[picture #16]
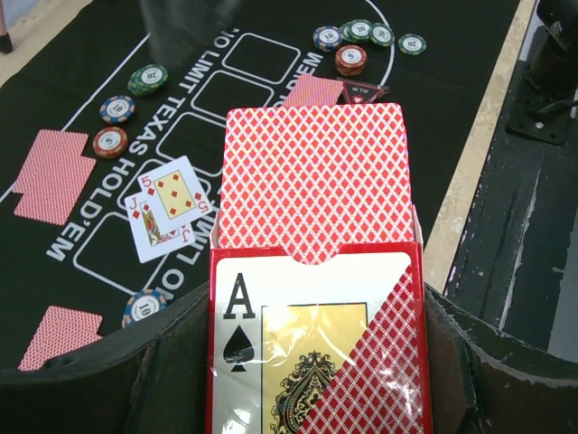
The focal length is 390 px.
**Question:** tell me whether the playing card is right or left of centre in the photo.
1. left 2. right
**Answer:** 1

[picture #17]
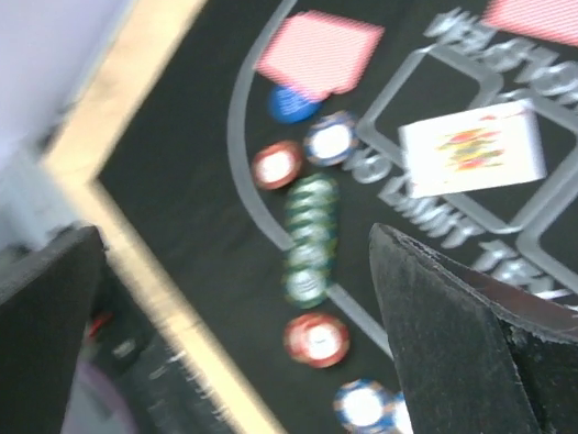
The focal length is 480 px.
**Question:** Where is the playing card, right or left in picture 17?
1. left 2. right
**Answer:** 2

